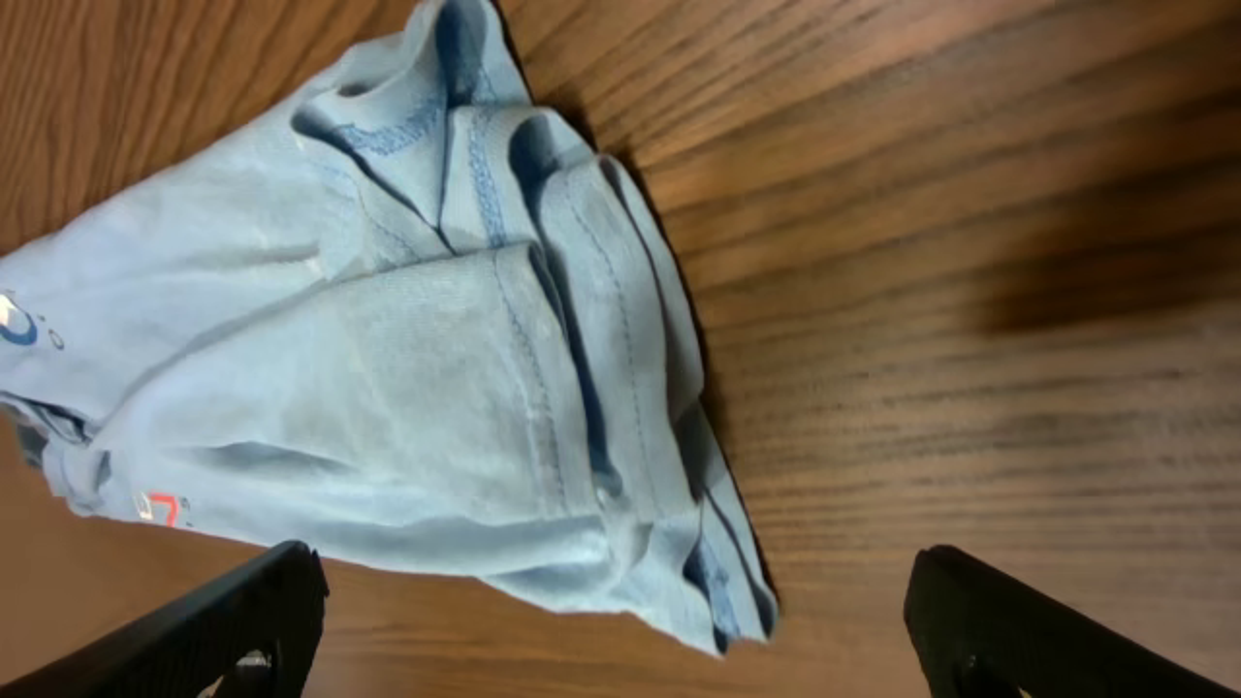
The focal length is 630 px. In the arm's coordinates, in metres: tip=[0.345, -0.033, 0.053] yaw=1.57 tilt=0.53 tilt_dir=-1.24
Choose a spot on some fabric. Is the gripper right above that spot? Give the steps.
Fabric: at (450, 258)
Going straight down, the gripper lands at: (750, 368)
Error right in the picture ≈ -0.079 m
Error up in the picture ≈ 0.011 m
Picture right, in the arm's axes = (cos(yaw), sin(yaw)) = (cos(1.57), sin(1.57)) = (0.001, 1.000)
Picture up, in the arm's axes = (-sin(yaw), cos(yaw)) = (-1.000, 0.001)
Move = error right × picture right + error up × picture up = -0.079 × (0.001, 1.000) + 0.011 × (-1.000, 0.001) = (-0.011, -0.079) m
Goal = tip + move = (0.345, -0.033) + (-0.011, -0.079) = (0.334, -0.112) m
Length of the move = √((-0.011)² + (-0.079)²) = 0.080 m
Lined up (within 0.02 m)? 0.080 ≥ 0.02, so no
